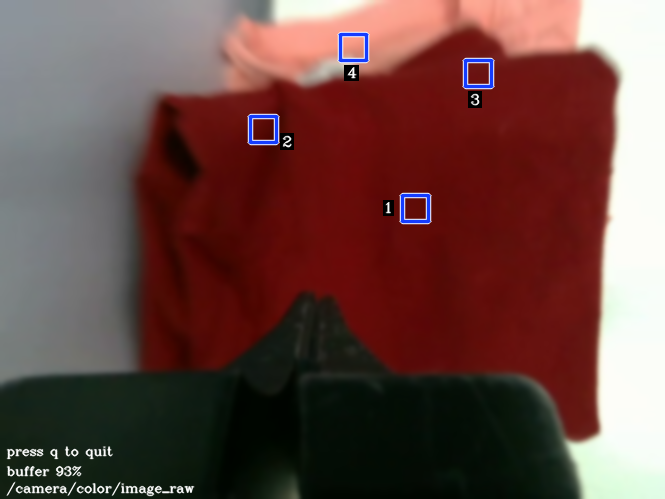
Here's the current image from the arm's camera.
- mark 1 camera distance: 208mm
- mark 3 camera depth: 198mm
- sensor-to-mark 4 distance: 268mm
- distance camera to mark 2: 217mm
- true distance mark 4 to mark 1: 132mm
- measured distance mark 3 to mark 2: 113mm
